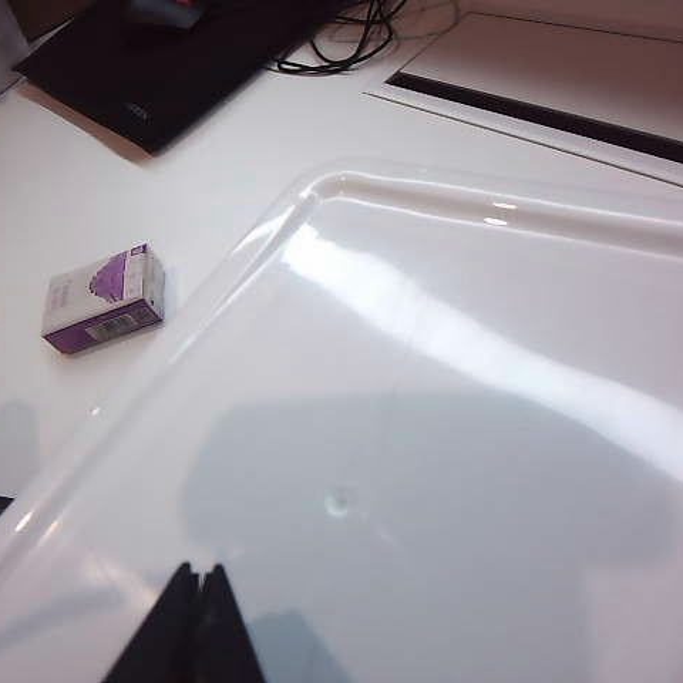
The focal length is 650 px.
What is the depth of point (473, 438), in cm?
28.6
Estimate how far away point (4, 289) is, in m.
0.508
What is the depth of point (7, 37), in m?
0.766
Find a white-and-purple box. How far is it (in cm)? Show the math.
Location: (111, 298)
Edges: (42, 322), (163, 278)
Span in pixels = sqrt((163 - 42)^2 + (322 - 278)^2) = 129 px
True span: about 8.1 cm
Depth = focal length * true span / span in pixels = 650 * 8.1 / 129 = 40.8 cm
